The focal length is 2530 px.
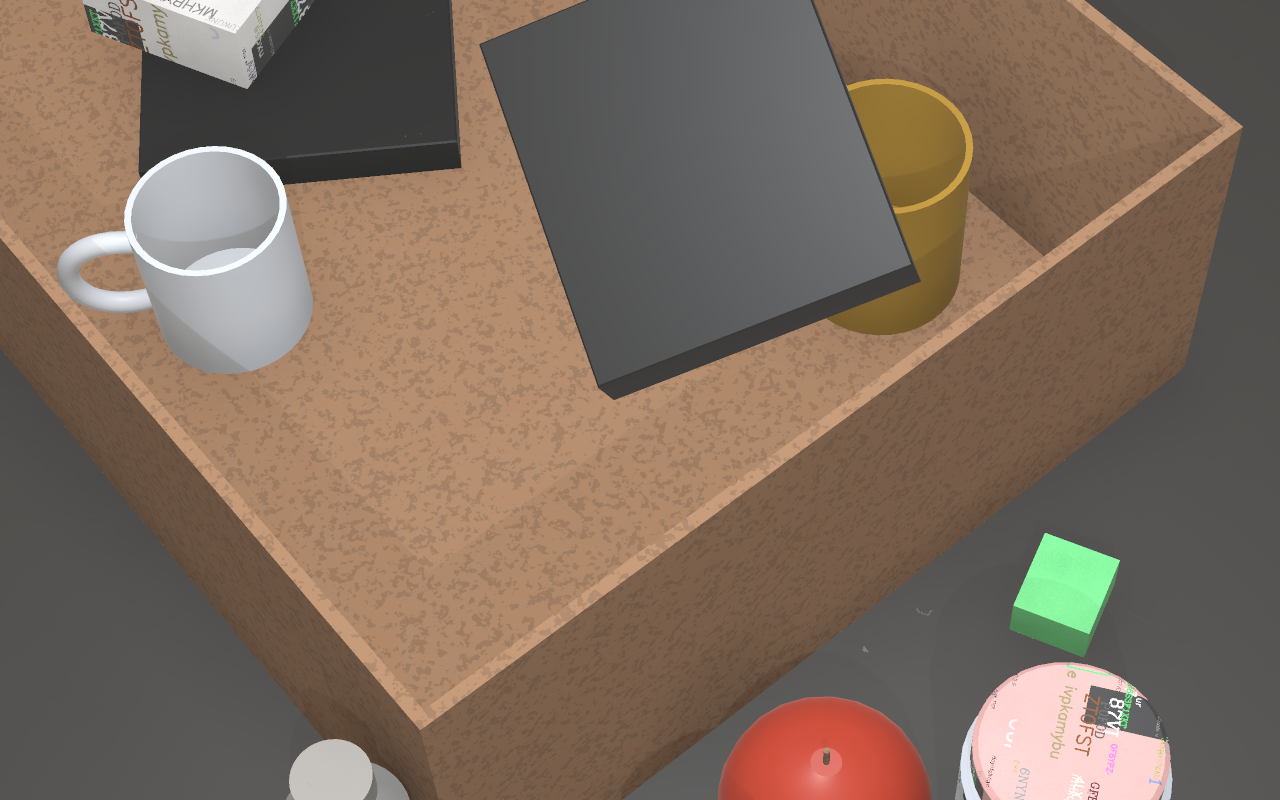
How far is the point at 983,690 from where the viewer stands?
104.9 centimetres

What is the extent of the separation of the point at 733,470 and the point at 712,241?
0.115 meters

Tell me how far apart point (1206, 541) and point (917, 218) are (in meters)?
0.186

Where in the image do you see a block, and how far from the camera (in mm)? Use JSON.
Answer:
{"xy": [1064, 594], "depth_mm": 1048}

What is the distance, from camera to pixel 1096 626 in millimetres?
1060

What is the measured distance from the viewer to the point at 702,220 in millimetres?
1050

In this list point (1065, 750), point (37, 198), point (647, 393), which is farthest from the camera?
point (37, 198)

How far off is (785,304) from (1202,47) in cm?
31.8

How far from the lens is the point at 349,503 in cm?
110.8

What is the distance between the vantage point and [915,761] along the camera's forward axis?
968 mm

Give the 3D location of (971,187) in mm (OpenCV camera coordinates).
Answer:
(155, -99, 1182)

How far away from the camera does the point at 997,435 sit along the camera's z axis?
3.396 ft

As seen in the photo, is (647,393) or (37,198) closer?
(647,393)

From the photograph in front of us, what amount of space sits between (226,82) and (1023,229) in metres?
0.385

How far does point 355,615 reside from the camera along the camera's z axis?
42.43 inches

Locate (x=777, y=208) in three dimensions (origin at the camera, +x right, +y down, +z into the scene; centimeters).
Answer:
(5.7, -7.9, 104.4)

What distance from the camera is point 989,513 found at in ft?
3.576

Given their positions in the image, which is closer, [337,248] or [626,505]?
[626,505]
